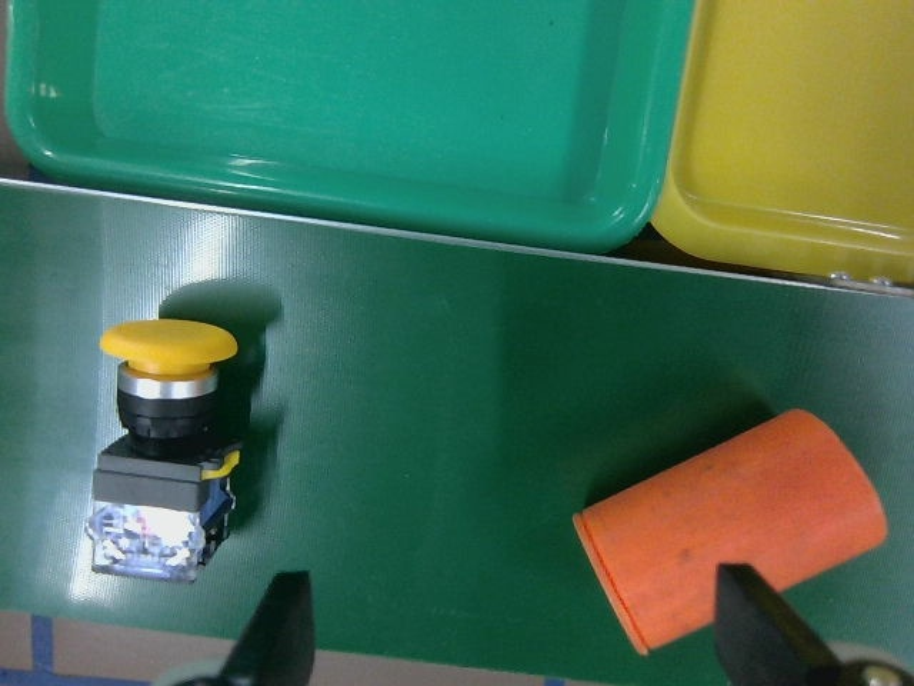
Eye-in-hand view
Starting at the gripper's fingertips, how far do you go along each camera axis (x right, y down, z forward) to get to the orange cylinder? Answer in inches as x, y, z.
3.2, -0.5, 1.3
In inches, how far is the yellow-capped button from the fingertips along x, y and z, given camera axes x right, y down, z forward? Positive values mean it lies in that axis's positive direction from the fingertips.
-4.0, -2.2, 1.4
